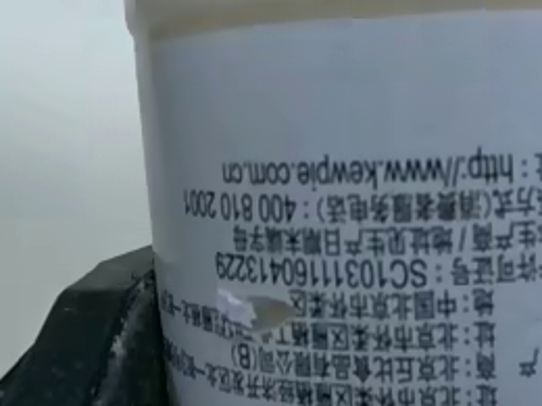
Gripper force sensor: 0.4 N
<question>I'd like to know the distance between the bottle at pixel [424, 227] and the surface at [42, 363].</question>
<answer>I get 3.5cm.</answer>
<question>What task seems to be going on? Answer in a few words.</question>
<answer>Gripping a labelled container</answer>
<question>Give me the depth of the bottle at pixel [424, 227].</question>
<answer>6.0cm or so.</answer>
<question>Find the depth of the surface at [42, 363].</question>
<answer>7.1cm, roughly.</answer>
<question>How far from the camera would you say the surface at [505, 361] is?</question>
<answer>Estimated at 6.0cm.</answer>
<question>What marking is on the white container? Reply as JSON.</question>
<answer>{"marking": "printed text", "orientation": "upside down"}</answer>
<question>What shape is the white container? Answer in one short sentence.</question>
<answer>It looks rounded, like a cylinder.</answer>
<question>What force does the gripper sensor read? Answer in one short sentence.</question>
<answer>The gripper force sensor reads 0.4 N.</answer>
